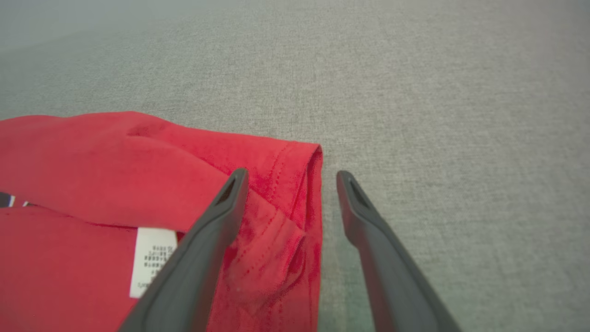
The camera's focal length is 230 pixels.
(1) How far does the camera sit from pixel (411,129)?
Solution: About 13.3 cm
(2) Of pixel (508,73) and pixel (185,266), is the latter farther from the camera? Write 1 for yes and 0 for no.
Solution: 0
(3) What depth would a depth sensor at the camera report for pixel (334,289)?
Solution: About 9.6 cm
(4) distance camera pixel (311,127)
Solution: About 14.1 cm
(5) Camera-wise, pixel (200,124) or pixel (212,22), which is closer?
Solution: Pixel (200,124)
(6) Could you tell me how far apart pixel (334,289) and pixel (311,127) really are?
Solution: About 9.0 cm
